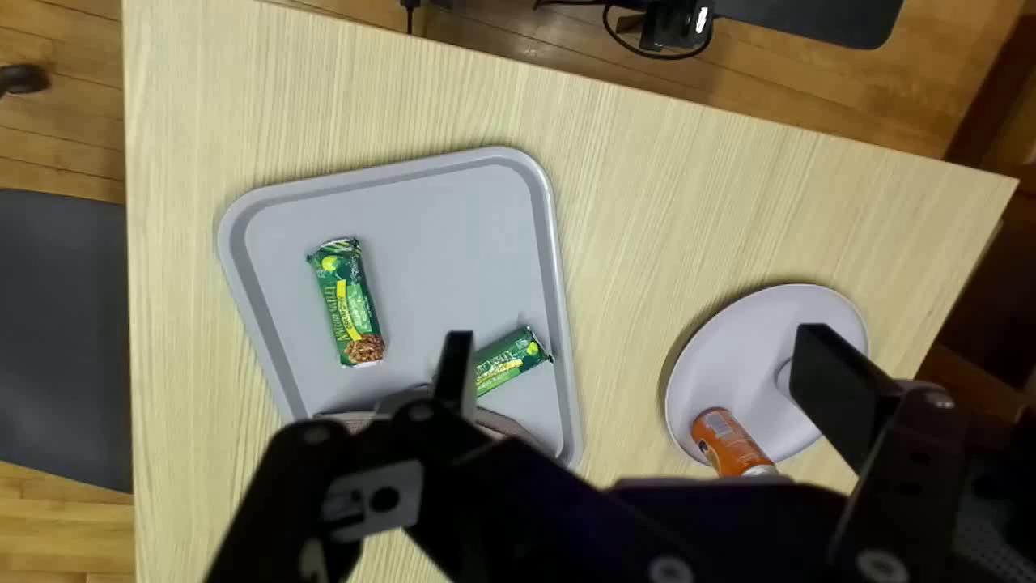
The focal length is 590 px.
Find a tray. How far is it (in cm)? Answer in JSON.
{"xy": [447, 215], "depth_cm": 56.0}
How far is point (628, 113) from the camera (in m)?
0.558
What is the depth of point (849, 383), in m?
0.131
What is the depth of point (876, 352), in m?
0.747
